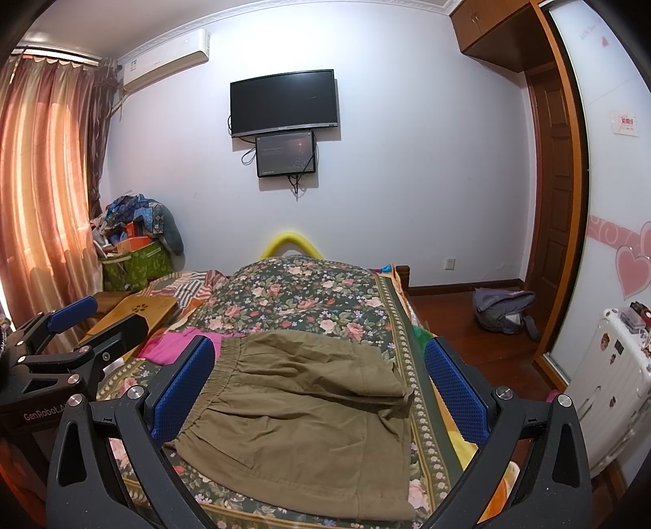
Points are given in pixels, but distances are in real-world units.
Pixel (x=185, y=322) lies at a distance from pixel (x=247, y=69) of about 172 cm.
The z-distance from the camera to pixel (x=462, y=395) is 8 cm.
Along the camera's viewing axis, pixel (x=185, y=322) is 81 cm out.
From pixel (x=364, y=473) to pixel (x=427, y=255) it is 180 cm.
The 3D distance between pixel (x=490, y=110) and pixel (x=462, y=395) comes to 228 cm.
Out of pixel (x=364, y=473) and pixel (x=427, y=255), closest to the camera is pixel (x=364, y=473).
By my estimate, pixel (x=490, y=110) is 135 cm from the camera.
